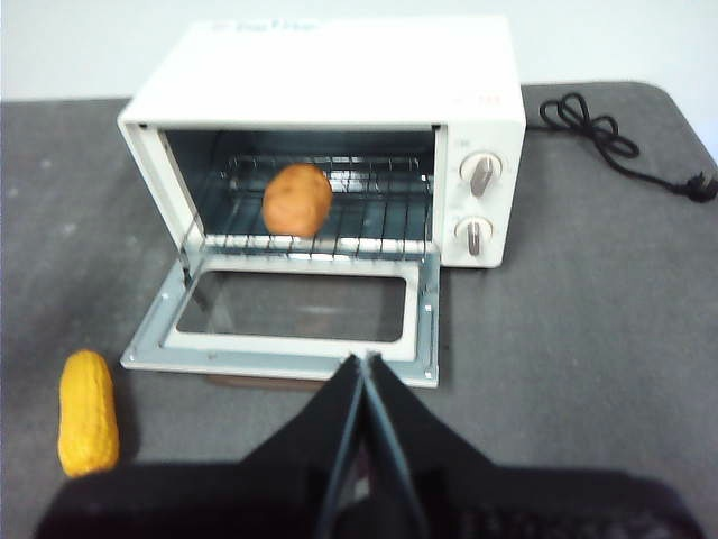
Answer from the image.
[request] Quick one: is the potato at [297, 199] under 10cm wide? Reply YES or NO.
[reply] YES
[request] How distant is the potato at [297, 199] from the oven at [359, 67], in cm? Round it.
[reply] 14
